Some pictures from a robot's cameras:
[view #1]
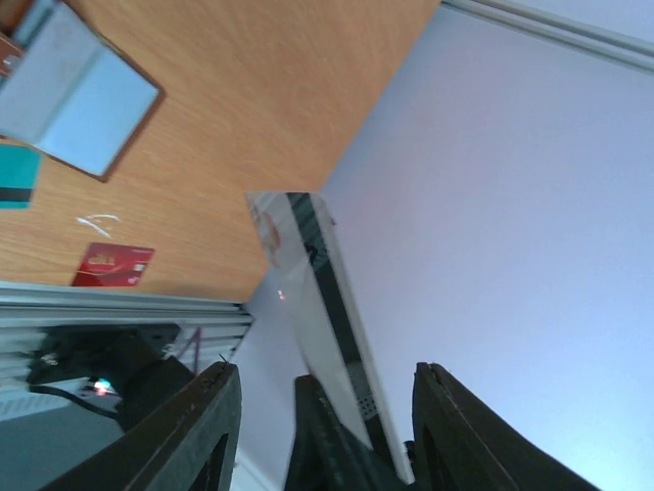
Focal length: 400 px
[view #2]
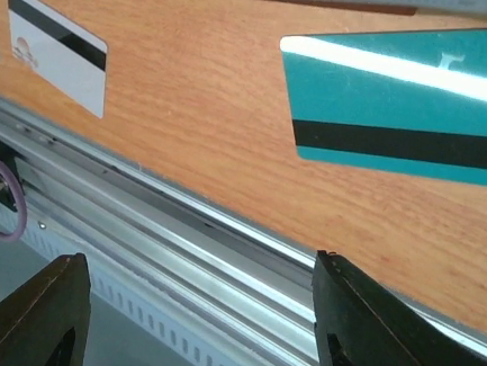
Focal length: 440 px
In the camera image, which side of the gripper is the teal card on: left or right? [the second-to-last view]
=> Left
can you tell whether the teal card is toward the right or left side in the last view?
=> Right
